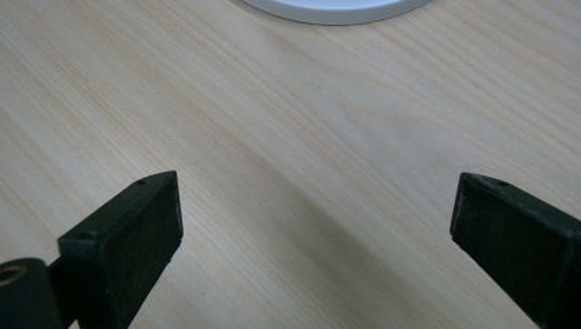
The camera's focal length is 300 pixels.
camera range to the spot at pixel 141,166 - 17 cm.
distance between the spot at pixel 141,166 and the spot at pixel 313,162 - 10 cm.
depth reading for the spot at pixel 282,29 - 18 cm.
range to the spot at pixel 496,33 - 17 cm.
the spot at pixel 403,276 distance from lens - 15 cm.
